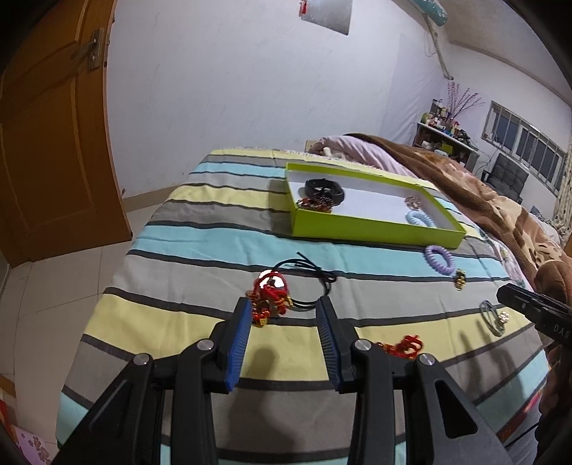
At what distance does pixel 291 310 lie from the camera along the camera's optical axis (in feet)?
0.551

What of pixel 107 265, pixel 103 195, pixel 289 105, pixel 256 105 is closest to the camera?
pixel 103 195

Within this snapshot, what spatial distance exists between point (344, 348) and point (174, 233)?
0.205 metres

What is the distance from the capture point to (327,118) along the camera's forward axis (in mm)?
1347

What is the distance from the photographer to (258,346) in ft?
0.461

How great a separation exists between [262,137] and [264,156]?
3.125 ft

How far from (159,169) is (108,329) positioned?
120.0cm

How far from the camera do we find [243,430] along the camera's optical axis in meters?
0.094

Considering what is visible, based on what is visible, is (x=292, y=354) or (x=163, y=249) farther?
(x=163, y=249)

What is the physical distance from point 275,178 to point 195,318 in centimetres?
26.6

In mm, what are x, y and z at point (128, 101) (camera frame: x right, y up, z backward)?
(-774, 727, -719)

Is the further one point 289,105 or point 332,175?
point 289,105

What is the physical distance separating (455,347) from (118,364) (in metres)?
0.283

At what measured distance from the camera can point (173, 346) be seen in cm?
12.8

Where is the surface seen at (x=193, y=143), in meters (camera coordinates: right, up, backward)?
(-0.499, 0.571, -1.067)

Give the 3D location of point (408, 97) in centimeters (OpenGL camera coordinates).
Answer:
(123.3, 144.3, -150.8)

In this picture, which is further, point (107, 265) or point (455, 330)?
point (107, 265)

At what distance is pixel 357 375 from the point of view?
0.065m

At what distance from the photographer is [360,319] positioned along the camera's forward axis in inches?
6.60

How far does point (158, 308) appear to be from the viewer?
14.8 cm

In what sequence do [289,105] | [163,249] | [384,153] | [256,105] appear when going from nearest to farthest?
[163,249]
[384,153]
[256,105]
[289,105]

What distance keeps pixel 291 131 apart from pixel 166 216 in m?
1.292

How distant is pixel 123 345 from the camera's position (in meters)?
0.117
